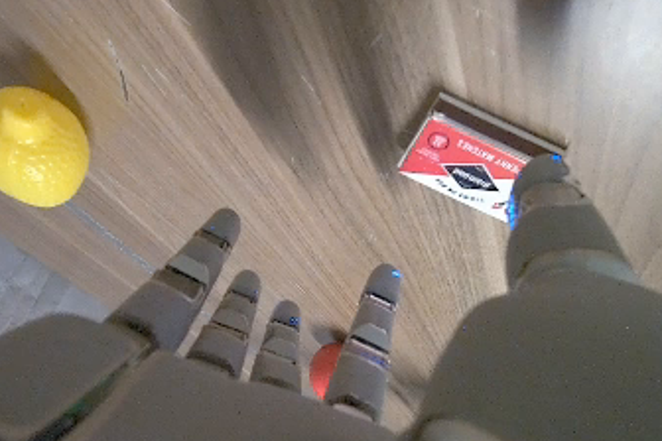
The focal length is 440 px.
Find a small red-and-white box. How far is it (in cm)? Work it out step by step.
Location: (469, 150)
Edges: (459, 201), (499, 118)
Apparent size = √((499 - 459)² + (201 - 118)²) = 92 px
Real size ≈ 3.6 cm
Depth = focal length · real size / apparent size = 440 · 3.6 / 92 = 17.2 cm
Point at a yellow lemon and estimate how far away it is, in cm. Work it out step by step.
Location: (28, 138)
Edges: (6, 191), (52, 100)
Apparent size = √((52 - 6)² + (191 - 100)²) = 102 px
Real size ≈ 5.7 cm
Depth = focal length · real size / apparent size = 440 · 5.7 / 102 = 24.6 cm
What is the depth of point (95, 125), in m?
0.27
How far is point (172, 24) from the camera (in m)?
0.19
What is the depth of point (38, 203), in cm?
27.0
